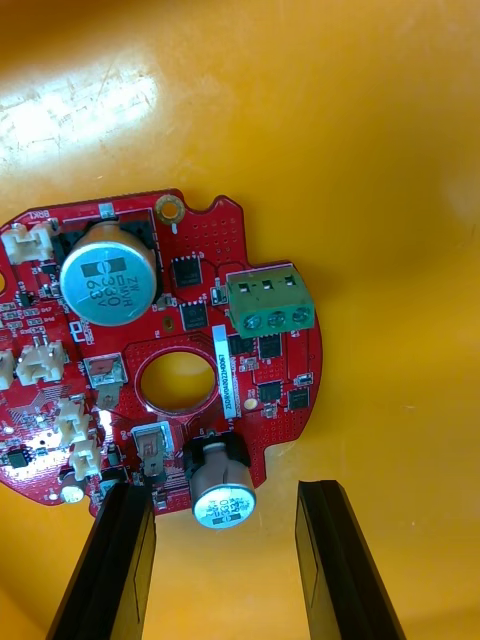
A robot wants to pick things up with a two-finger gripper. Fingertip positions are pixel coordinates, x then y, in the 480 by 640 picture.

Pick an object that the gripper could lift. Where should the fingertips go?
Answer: [[261, 226], [265, 357]]

